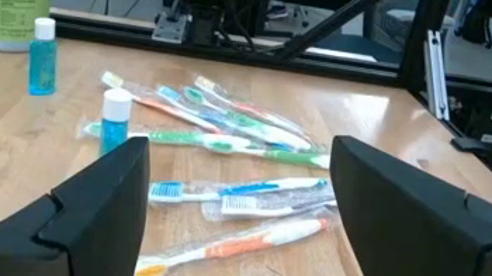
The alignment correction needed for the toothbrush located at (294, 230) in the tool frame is 7 centimeters right and 19 centimeters down.
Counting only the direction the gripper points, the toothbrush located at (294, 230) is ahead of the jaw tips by 21 centimeters.
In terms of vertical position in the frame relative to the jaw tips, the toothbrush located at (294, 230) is further down.
